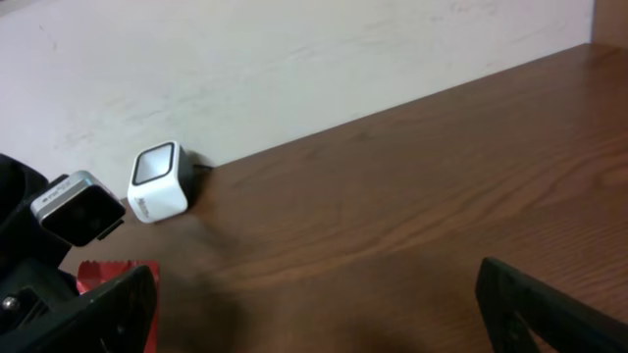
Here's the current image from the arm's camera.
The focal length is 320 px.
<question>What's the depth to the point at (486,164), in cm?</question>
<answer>36.8 centimetres</answer>
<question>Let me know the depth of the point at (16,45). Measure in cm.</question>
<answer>49.1 centimetres</answer>
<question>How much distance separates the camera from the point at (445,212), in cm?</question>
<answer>32.7 centimetres</answer>
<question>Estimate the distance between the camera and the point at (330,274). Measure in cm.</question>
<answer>31.0 centimetres</answer>
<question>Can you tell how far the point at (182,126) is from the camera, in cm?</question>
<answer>56.9 centimetres</answer>
